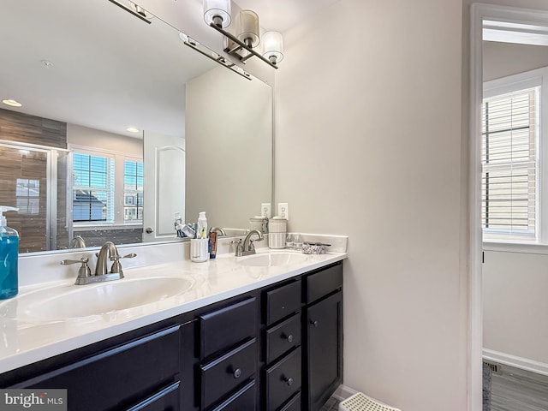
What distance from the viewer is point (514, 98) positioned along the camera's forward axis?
2.10 meters

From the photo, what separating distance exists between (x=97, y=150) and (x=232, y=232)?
2.94 feet

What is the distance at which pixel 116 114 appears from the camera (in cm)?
119

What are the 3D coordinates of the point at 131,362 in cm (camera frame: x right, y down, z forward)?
(-35, 39, 64)

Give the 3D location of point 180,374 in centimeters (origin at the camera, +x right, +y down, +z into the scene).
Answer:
(-27, 49, 75)

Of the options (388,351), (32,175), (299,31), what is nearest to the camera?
(32,175)

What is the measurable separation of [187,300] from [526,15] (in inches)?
80.4

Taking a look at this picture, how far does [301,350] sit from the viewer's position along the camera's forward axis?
1.28 metres

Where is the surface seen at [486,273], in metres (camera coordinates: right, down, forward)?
(1.70, 0.54, 2.08)

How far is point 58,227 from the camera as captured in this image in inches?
39.8

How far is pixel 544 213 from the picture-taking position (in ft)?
6.36

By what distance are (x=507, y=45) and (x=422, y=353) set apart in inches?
95.7

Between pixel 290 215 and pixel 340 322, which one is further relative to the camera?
pixel 290 215

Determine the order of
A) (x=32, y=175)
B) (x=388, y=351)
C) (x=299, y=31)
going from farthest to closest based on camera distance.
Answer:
(x=299, y=31) → (x=388, y=351) → (x=32, y=175)

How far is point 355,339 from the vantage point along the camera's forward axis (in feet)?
5.23

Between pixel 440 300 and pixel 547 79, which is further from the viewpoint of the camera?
pixel 547 79

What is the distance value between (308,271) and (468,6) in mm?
1560

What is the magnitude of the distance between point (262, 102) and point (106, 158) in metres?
1.21

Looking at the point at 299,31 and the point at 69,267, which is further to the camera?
the point at 299,31

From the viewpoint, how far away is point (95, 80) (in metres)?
1.12

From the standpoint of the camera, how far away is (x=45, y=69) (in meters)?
0.99

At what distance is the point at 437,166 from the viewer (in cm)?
135

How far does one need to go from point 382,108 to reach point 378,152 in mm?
261
